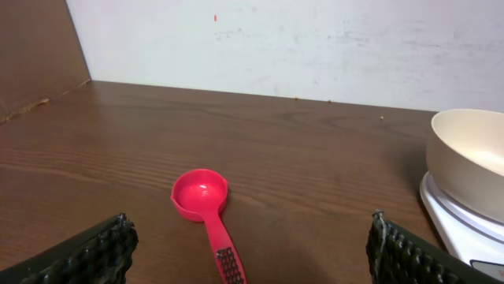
Straight-line range from the fingertips to the scale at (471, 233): 29.2 centimeters.
Moving straight along its axis, the tool tip reaches the level of the scoop at (200, 188) after 19.5 centimeters.
The bowl at (466, 137) lies to the gripper's right.
